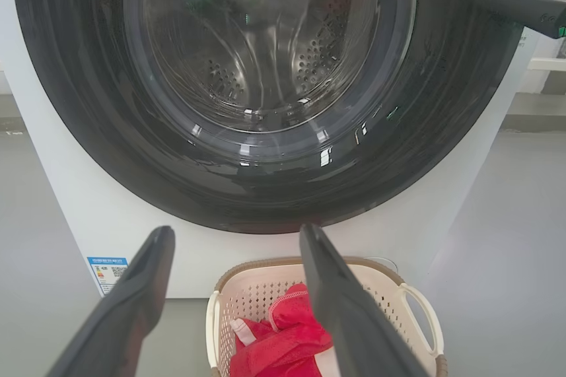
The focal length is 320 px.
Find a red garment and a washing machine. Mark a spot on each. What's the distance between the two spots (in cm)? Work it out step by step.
Red garment: at (284, 368), depth ≈ 40.8 cm
Washing machine: at (264, 91), depth ≈ 39.5 cm
Gap across the image ≈ 35.1 cm
Depth gap = 40.8 − 39.5 = 1.3 cm
Distance = √(gap across the image² + depth gap²) = √(35.1² + 1.3²) = 35.1 cm
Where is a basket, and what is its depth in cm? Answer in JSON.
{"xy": [255, 282], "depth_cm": 50.5}
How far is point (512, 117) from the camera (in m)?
1.153
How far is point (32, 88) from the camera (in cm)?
35.0
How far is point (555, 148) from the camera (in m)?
1.039
